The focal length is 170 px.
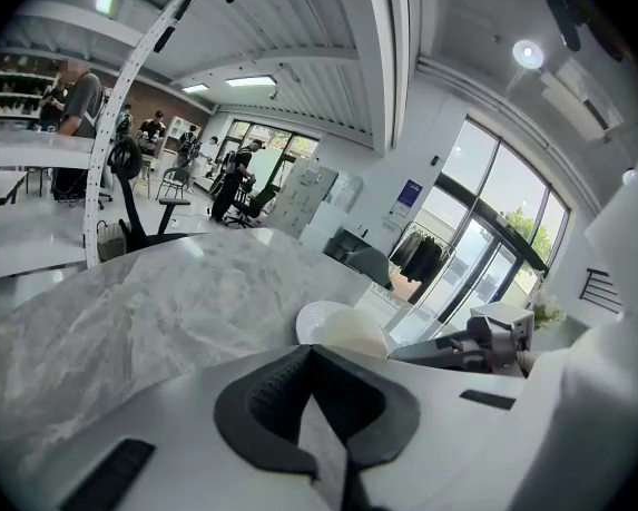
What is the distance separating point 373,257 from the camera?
65.44 inches

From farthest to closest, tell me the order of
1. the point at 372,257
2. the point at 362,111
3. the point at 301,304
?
the point at 362,111
the point at 372,257
the point at 301,304

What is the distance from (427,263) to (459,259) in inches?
41.03

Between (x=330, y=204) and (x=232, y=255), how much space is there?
2833 mm

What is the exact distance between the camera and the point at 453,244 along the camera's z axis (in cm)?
288.7

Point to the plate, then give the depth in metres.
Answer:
(322, 317), 0.228 metres

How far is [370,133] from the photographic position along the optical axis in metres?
2.874

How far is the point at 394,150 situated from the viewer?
2871 millimetres

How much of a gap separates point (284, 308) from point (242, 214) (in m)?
3.740

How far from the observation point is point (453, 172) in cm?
270.4

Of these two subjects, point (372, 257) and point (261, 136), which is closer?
point (372, 257)

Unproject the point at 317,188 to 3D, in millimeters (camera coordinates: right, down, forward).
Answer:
(-13, -1214, 2965)

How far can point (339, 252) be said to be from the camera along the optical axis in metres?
3.248

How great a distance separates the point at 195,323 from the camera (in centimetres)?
11.8

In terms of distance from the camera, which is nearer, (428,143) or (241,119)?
(428,143)

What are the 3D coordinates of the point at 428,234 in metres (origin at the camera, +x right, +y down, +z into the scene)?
(2.058, -0.414, 2.909)

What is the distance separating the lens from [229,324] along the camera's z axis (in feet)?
0.458

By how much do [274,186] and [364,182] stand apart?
211.4cm
